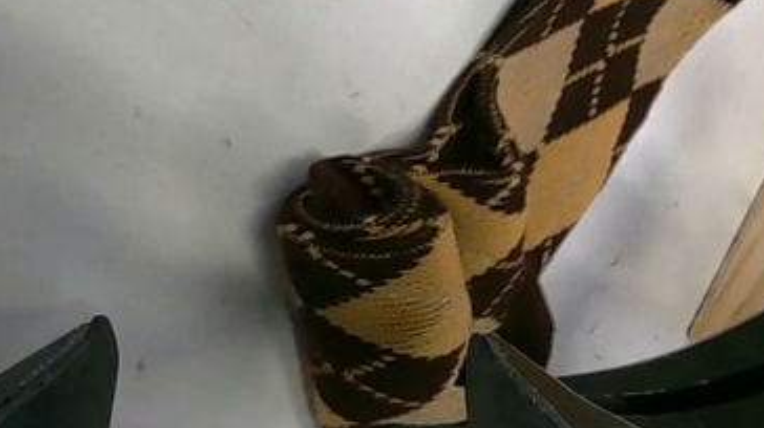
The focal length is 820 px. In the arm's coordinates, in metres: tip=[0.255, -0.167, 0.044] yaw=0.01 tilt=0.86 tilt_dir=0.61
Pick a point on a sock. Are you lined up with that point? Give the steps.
Sock: pixel (416, 248)
Where the gripper would land if lowered vertically: (175, 277)
Offset right in the image: about 0.035 m
Offset up in the image: about 0.008 m
Image right, in the arm's axes = (cos(yaw), sin(yaw)) = (cos(0.01), sin(0.01)) = (1.000, 0.010)
Image up, in the arm's axes = (-sin(yaw), cos(yaw)) = (-0.010, 1.000)
Move = offset right * image right + offset up * image up = 0.035 * (1.000, 0.010) + 0.008 * (-0.010, 1.000) = (0.035, 0.008) m
Target = tip + move = (0.255, -0.167) + (0.035, 0.008) = (0.290, -0.159) m
Distance to move = sqrt(0.035^2 + 0.008^2) = 0.036 m
Lined up (within 0.02 m)? 0.036 >= 0.02, so no
